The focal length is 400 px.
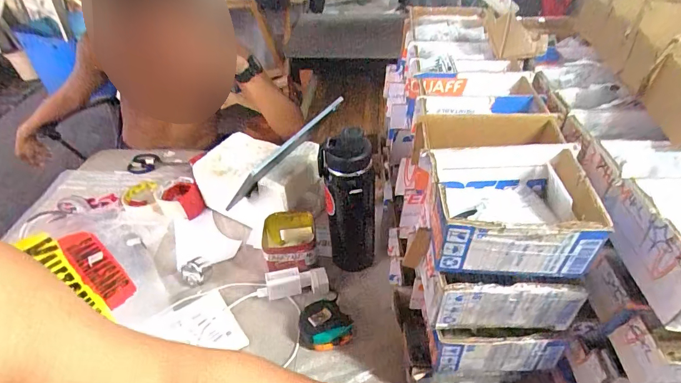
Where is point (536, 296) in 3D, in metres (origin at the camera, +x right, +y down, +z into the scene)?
(0.209, 0.111, 0.418)

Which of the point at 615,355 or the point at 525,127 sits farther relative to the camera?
the point at 525,127

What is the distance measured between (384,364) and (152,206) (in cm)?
60.6

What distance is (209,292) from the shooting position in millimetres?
717

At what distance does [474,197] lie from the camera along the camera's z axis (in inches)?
20.05

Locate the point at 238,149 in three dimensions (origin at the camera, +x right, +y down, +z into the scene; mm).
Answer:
(-224, -92, 881)

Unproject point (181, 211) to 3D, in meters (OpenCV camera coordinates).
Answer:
(-0.346, 0.043, 0.877)

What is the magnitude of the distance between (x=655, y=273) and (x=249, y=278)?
60.3 centimetres

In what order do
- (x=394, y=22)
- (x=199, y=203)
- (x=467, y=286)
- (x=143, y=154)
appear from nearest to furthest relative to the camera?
(x=467, y=286)
(x=199, y=203)
(x=143, y=154)
(x=394, y=22)

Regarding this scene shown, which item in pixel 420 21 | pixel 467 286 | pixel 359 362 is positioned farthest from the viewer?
pixel 420 21

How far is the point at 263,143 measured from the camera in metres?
0.88

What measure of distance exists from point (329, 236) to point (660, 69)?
573 mm

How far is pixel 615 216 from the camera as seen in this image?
0.42 meters

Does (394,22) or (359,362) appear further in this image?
(394,22)

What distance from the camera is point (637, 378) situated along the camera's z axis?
0.40m

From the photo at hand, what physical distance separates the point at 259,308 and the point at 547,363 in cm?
45.0

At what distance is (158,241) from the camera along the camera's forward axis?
84.5 centimetres

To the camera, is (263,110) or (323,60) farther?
(323,60)

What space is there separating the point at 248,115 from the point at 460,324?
3.114ft

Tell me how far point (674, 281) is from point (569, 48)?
0.48m

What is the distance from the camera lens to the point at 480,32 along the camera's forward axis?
0.69 m

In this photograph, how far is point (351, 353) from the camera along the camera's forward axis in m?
0.62

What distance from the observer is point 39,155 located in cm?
146.8
